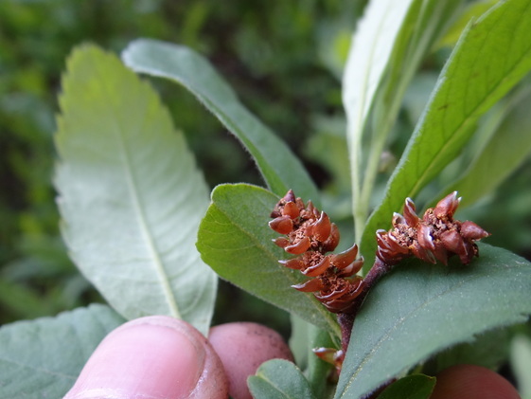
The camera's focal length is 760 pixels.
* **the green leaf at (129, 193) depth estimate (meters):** 0.099
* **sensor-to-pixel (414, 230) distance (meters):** 0.071
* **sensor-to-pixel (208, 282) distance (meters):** 0.092
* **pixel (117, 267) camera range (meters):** 0.095
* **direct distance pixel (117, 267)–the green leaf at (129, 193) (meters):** 0.011
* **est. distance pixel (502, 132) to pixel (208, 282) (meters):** 0.043
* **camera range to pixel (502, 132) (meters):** 0.100
